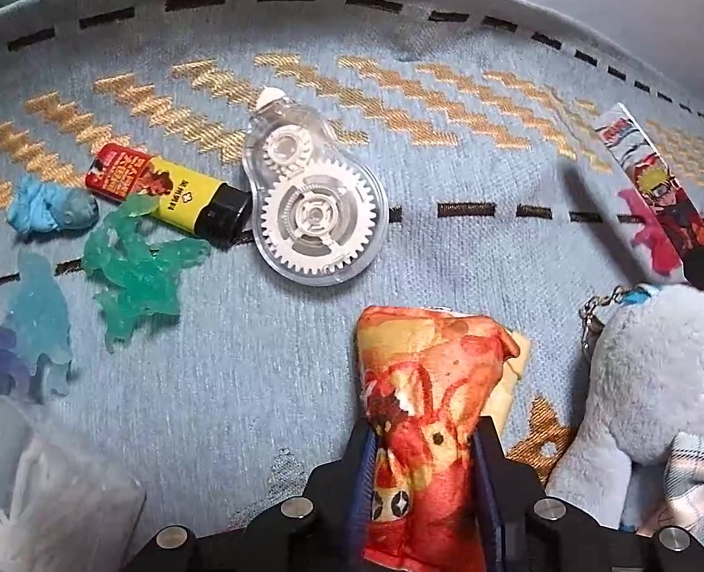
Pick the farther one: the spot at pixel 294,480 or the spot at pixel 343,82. The spot at pixel 343,82.
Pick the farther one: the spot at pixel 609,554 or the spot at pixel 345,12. The spot at pixel 345,12.
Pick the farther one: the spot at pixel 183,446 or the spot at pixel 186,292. The spot at pixel 186,292.
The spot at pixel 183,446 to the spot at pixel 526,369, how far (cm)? 13.3 centimeters.
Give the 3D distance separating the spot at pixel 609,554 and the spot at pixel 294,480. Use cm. 10.1 centimeters.
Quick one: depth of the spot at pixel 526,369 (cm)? 15.3 centimeters.
